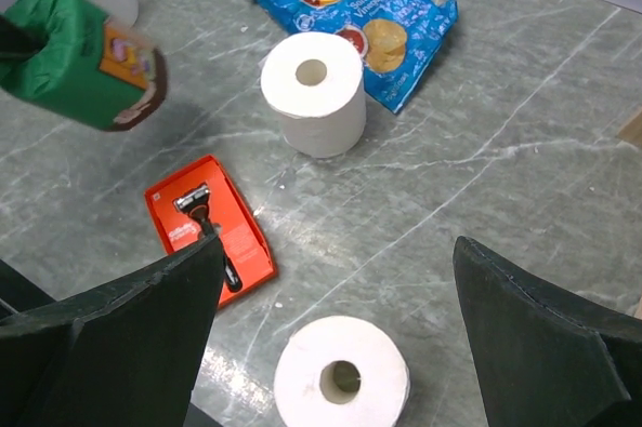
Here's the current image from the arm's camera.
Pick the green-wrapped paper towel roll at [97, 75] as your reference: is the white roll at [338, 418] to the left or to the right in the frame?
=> Right.
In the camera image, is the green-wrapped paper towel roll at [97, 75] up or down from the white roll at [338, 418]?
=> Up.
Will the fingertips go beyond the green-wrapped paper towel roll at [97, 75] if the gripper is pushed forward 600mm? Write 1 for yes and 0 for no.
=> 1
